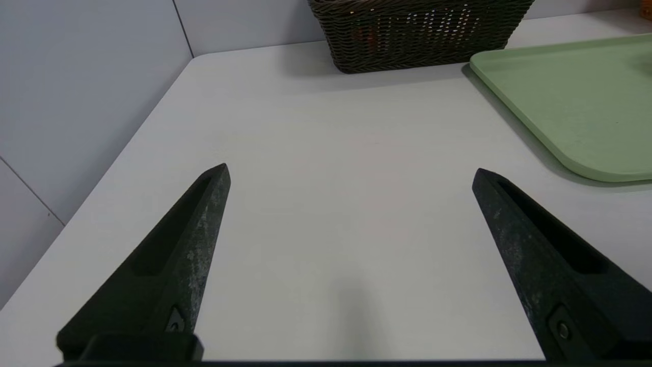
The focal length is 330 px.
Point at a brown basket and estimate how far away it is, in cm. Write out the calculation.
Pixel: (388, 34)
Opposite edges: (326, 36), (509, 36)
Apparent span = 509 - 326 = 183 px
Real span: about 24.1 cm
Depth = focal length * real span / apparent span = 330 * 24.1 / 183 = 43.5 cm
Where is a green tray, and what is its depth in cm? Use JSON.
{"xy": [573, 87], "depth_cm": 36.3}
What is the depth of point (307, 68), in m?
0.50
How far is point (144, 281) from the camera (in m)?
0.07
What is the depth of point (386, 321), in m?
0.19
